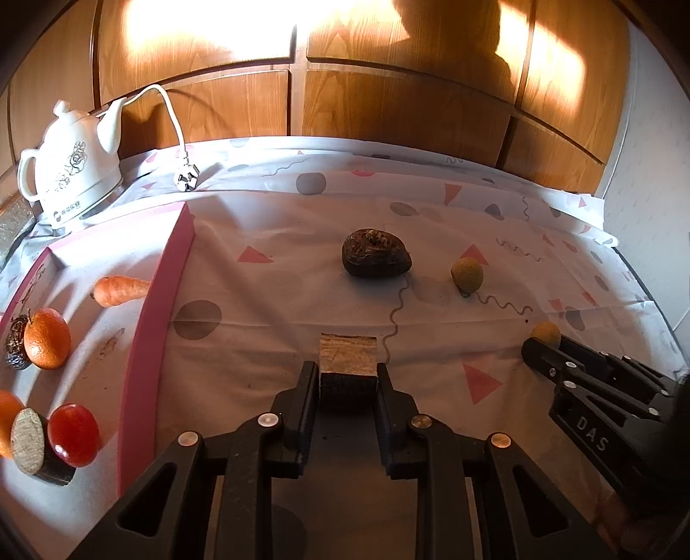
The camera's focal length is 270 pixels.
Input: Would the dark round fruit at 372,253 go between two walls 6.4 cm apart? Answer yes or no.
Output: Yes
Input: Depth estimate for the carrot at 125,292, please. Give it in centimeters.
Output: 12.8 cm
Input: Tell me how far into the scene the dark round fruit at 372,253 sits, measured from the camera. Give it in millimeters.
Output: 171 mm
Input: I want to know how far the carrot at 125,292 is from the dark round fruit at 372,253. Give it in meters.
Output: 0.166 m
